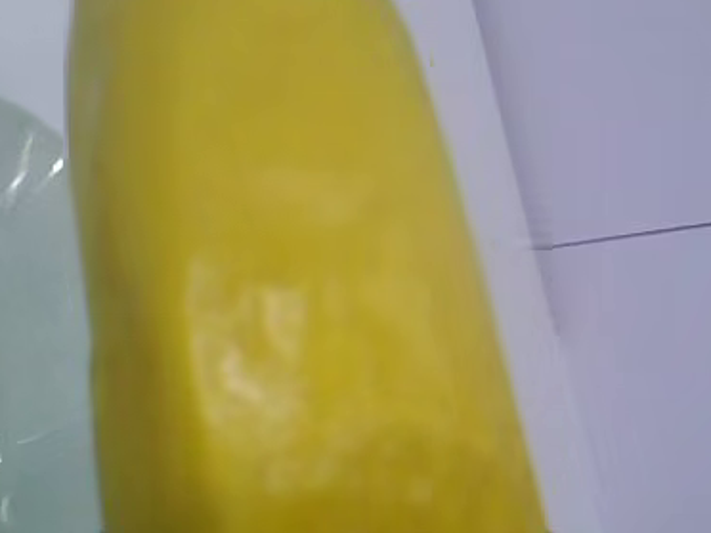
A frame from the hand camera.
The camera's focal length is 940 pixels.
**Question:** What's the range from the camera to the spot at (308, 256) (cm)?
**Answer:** Roughly 7.1 cm.

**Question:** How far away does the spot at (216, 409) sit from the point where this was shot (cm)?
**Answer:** The depth is 6.5 cm.

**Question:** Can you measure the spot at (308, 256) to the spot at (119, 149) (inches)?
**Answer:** Somewhere around 0.7 in.

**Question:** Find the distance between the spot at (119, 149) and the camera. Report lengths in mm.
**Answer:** Approximately 72 mm.

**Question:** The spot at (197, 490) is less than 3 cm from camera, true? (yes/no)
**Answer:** No.

